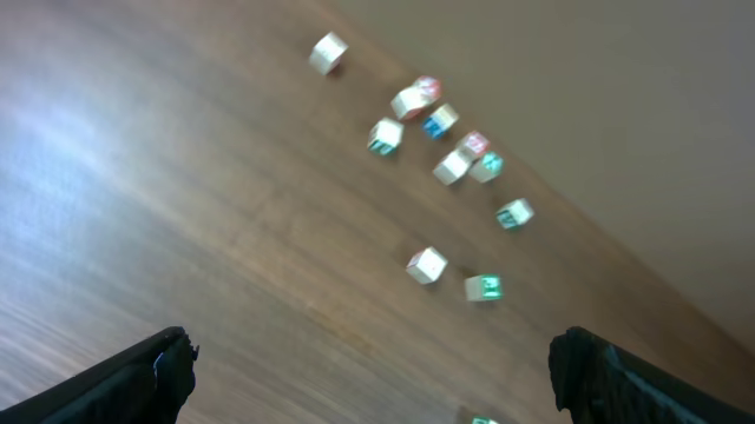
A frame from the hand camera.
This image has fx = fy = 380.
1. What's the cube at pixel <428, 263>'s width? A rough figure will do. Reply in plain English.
That'd be about 43 mm.
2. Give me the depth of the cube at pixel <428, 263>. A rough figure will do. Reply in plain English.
461 mm from the camera.
